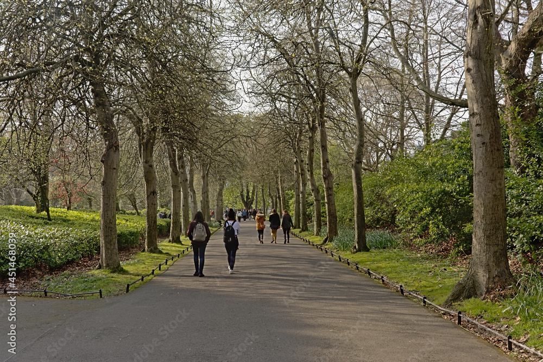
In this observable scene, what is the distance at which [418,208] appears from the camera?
1296 centimetres

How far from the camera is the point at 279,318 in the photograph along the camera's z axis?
6625 mm

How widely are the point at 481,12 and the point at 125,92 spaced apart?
9.43m

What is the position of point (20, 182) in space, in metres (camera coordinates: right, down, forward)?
(-13.07, 0.10, 21.78)

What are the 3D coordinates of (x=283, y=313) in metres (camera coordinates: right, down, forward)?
(0.20, 2.21, 6.99)

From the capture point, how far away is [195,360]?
479cm

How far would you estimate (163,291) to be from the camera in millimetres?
9258

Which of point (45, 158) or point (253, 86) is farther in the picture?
point (253, 86)

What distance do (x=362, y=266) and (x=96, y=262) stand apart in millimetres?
9002

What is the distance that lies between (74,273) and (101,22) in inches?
265

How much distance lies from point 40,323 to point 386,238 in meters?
12.2

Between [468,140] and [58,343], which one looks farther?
[468,140]

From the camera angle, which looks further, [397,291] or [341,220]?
[341,220]

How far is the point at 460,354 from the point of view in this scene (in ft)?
16.5

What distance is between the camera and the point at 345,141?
23719 millimetres

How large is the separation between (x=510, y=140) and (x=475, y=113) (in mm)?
4192

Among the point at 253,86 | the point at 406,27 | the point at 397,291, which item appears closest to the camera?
the point at 397,291

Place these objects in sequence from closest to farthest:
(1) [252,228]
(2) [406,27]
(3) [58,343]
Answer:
(3) [58,343]
(2) [406,27]
(1) [252,228]

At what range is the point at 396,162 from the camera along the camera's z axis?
17.2m

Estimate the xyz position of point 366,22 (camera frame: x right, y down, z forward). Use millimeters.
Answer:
(3260, -5415, 14320)

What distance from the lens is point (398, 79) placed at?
1756 centimetres

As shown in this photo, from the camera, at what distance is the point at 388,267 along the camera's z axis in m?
11.7

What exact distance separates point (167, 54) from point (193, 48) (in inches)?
28.0
